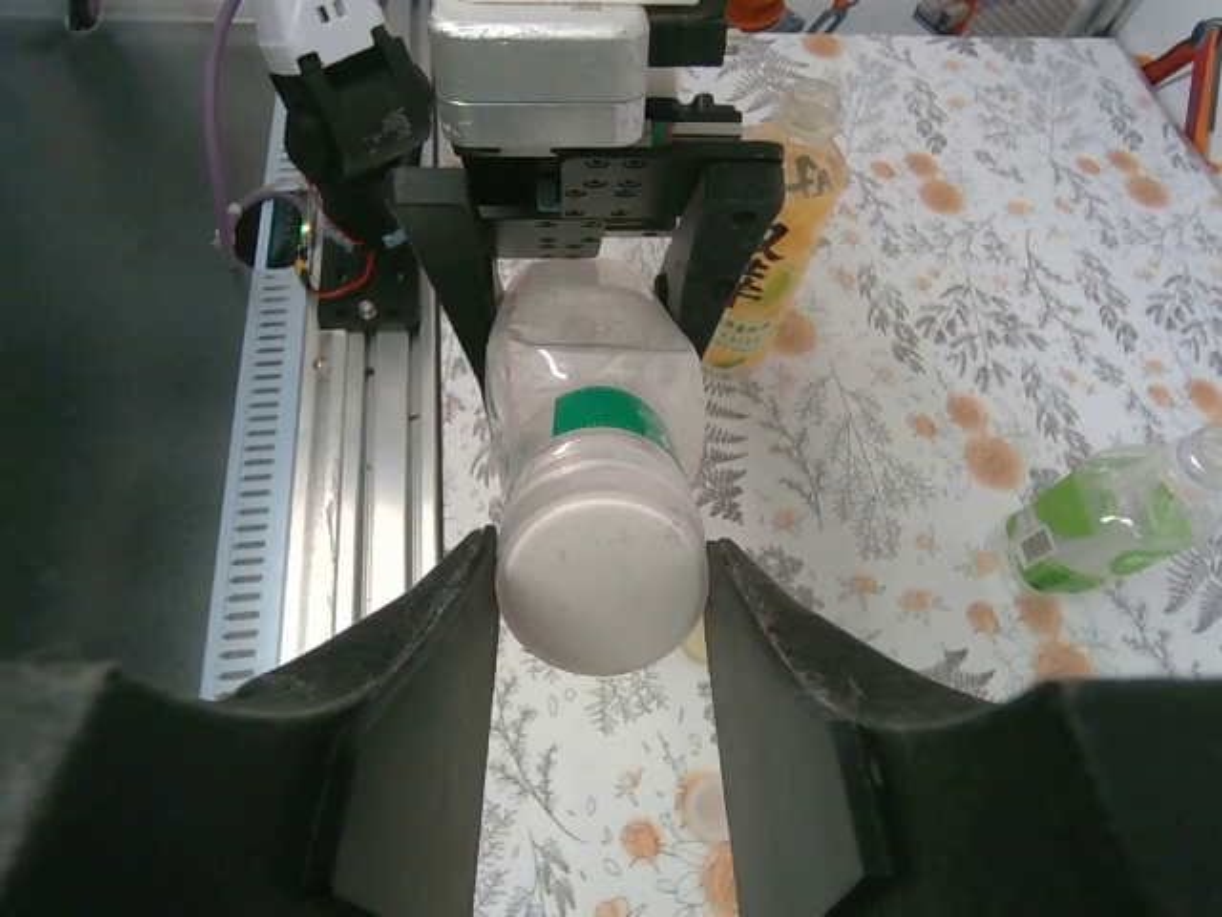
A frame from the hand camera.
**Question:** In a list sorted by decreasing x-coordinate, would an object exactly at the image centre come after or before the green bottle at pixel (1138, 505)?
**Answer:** After.

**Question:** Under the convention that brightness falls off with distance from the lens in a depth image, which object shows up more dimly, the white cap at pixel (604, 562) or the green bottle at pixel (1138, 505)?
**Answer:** The green bottle.

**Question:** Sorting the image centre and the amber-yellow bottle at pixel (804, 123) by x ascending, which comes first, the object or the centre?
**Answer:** The centre.

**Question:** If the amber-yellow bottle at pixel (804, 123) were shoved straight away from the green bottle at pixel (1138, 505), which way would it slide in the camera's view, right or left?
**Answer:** Left.

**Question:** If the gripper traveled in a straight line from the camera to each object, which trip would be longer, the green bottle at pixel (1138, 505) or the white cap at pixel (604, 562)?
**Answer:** The green bottle.

